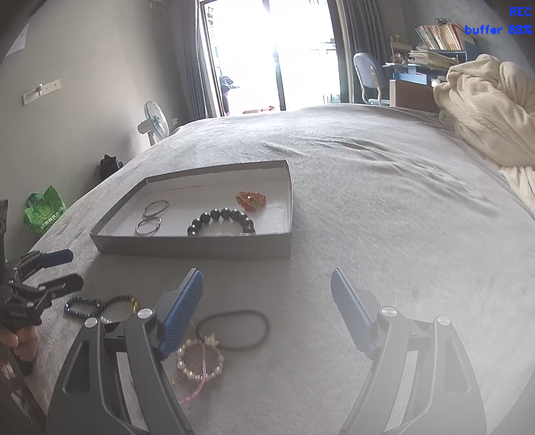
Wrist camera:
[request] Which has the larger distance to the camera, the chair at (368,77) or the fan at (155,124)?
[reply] Of the chair at (368,77) and the fan at (155,124), the one with the larger depth is the fan.
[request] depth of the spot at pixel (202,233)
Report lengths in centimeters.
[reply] The range from the camera to the spot at pixel (202,233) is 25.9 centimetres.
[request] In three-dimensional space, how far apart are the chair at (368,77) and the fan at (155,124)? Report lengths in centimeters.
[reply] The actual distance between the chair at (368,77) and the fan at (155,124) is close to 174.8 centimetres.
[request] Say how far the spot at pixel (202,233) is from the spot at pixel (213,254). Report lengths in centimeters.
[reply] In the real scene, the spot at pixel (202,233) and the spot at pixel (213,254) are separated by 5.8 centimetres, point to point.
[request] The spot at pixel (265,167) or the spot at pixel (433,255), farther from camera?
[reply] Checking the spot at pixel (265,167) against the spot at pixel (433,255), the farther from the camera turns out to be the spot at pixel (265,167).
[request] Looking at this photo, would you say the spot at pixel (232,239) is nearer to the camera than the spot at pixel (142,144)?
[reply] yep
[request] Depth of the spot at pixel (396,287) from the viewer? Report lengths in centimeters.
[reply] Seen from the camera, the spot at pixel (396,287) lies at a depth of 15.6 centimetres.
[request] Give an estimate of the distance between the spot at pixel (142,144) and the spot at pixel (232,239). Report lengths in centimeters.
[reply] The 3D distance between the spot at pixel (142,144) and the spot at pixel (232,239) comes to 203.4 centimetres.
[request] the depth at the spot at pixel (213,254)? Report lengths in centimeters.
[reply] The distance from the camera to the spot at pixel (213,254) is 21.1 centimetres.
